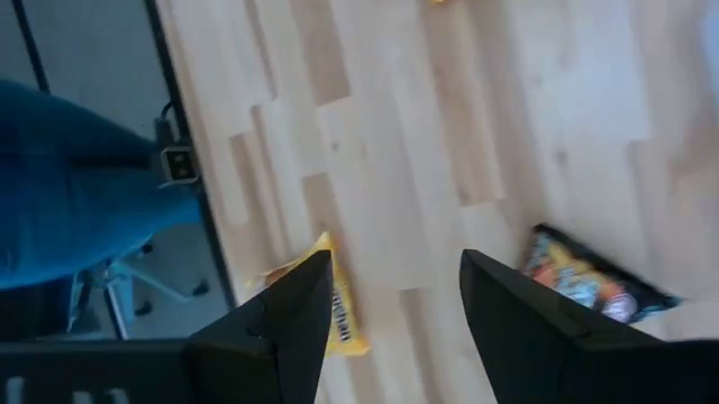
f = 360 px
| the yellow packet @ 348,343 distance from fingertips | 327mm |
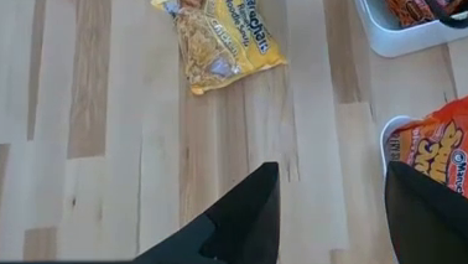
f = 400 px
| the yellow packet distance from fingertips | 354mm |
